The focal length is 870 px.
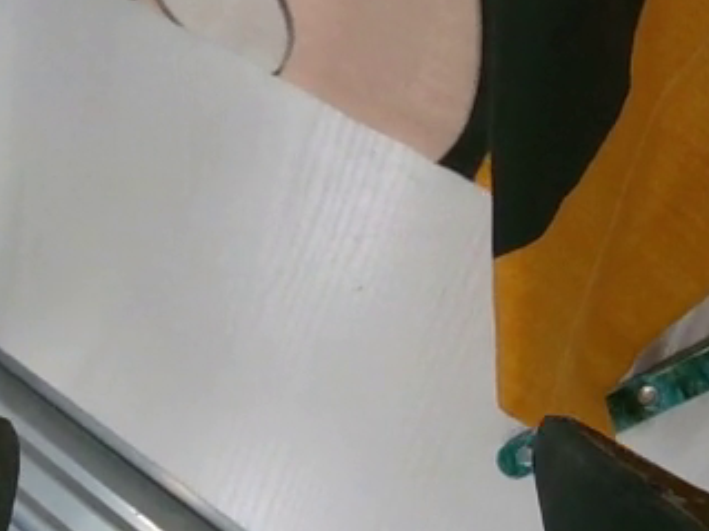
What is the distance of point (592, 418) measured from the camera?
0.884 ft

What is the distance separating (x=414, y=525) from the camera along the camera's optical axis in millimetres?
319

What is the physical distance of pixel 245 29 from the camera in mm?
315

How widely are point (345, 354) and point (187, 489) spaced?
114 millimetres

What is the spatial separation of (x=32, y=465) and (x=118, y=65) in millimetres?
214

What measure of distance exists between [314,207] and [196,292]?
0.070 metres

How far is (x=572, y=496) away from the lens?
133 millimetres

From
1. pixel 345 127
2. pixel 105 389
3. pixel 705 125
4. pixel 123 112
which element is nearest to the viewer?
pixel 705 125

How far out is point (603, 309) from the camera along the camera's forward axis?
262mm

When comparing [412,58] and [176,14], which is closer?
[412,58]

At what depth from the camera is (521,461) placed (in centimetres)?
28.4

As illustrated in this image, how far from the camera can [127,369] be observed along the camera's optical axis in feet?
1.261

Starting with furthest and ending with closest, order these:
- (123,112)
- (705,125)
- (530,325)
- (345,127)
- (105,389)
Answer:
(105,389), (123,112), (345,127), (530,325), (705,125)

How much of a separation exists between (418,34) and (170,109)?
111 millimetres

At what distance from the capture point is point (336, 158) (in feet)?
1.005

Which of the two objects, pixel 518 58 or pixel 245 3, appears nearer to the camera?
pixel 518 58

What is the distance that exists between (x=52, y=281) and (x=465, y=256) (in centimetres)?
20.9

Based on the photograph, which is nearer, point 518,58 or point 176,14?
point 518,58

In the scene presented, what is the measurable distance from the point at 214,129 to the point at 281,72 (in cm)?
3.8

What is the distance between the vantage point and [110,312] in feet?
1.256

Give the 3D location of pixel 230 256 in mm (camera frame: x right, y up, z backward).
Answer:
(-49, 3, -340)

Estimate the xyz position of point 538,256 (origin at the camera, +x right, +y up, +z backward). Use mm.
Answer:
(54, 2, -262)

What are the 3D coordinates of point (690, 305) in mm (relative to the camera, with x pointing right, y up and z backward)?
(95, -12, -252)
